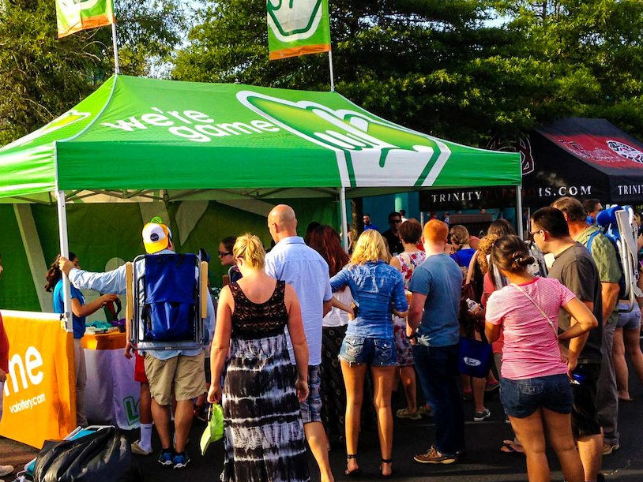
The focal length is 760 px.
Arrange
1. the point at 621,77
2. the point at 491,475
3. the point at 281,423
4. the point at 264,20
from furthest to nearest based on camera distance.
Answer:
the point at 621,77, the point at 264,20, the point at 491,475, the point at 281,423

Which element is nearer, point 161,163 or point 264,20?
point 161,163

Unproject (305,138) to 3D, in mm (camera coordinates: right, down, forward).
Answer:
(-175, -1086, 8067)

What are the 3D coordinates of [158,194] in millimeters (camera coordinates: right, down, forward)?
(-2258, -645, 10408)

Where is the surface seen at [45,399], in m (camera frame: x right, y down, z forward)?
(-2.18, 1.25, 5.86)

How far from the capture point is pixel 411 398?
6.68 m

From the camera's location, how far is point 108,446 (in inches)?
184

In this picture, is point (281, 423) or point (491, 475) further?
point (491, 475)

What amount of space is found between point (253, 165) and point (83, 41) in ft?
26.1

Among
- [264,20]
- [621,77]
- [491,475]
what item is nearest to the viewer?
[491,475]

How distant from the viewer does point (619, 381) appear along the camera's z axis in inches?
272

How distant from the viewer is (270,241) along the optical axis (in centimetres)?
1172

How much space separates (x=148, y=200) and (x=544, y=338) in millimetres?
7496

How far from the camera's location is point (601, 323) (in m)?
4.60

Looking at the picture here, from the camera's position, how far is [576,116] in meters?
19.1

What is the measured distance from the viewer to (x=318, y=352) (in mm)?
4768

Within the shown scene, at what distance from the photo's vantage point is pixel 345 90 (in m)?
14.6

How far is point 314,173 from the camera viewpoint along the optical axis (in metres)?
7.57

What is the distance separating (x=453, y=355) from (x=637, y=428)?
6.04ft

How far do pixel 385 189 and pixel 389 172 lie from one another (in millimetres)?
3602

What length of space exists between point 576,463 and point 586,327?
0.71 m

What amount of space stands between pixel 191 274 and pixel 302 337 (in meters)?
1.49
